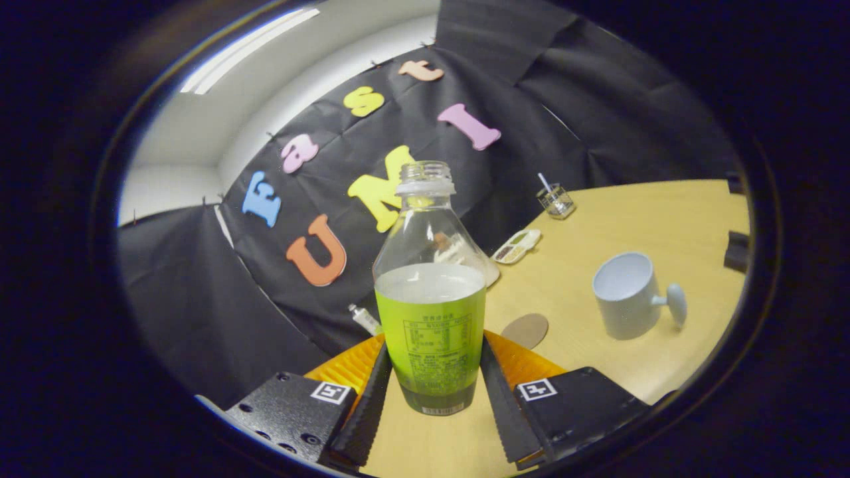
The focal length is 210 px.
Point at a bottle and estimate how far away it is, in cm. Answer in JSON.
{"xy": [429, 286], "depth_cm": 9.6}
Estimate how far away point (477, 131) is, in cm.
81.1
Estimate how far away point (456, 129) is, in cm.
81.7
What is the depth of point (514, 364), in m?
0.089
